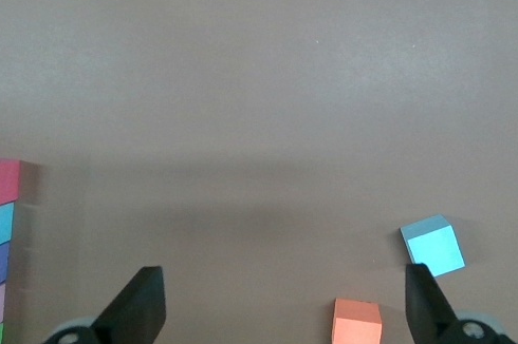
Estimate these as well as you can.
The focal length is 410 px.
1. Does the cyan block at (429, 237) lie on the left-hand or right-hand side of the gripper?
Right, judging by the image.
2. How much should the end effector move right or left, up or down, and forward or back to get to the orange block at (356, 325)?
7.2cm right, 25.9cm down and 35.6cm forward, gripper frame.
3. How far does the hand need to go straight ahead to be even with the cyan block at (429, 237)?
The cyan block at (429, 237) is 35.7cm ahead.
